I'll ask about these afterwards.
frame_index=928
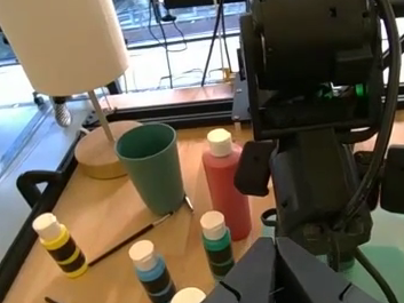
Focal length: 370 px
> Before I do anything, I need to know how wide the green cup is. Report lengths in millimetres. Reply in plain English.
From the image, the width of the green cup is estimated at 70 mm.
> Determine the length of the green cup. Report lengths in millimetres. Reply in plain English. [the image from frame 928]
The estimate for the length of the green cup is 137 mm.
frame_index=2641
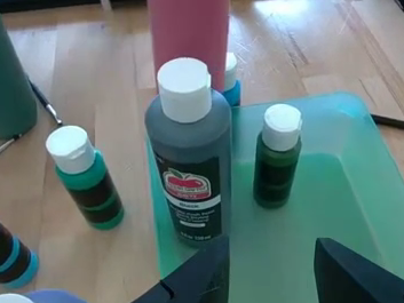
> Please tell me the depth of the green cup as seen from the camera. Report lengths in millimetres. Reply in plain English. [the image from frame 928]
The distance from the camera to the green cup is 487 mm.
